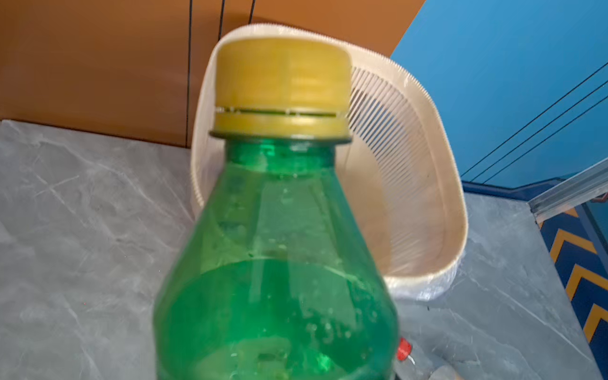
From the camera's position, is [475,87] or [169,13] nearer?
[169,13]

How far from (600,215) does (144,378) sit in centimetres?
93.7

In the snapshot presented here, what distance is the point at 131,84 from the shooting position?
1.533ft

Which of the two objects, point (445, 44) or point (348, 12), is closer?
point (348, 12)

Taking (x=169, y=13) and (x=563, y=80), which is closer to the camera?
(x=169, y=13)

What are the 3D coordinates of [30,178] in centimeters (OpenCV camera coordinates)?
(-42.3, -1.6, 46.0)

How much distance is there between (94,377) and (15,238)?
0.216 metres

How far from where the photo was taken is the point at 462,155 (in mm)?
684

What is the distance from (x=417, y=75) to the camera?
1.635ft

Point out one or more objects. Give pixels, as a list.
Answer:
- Sprite bottle (275,307)

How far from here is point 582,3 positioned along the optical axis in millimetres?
427

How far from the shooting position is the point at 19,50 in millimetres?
407

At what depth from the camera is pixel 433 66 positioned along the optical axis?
0.490 meters

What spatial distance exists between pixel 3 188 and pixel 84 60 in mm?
218

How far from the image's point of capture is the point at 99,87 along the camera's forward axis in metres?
0.466

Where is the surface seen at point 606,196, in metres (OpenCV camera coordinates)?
(0.651, 0.014, 0.743)

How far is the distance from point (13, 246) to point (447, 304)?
706mm

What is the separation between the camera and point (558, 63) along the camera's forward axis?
0.502m
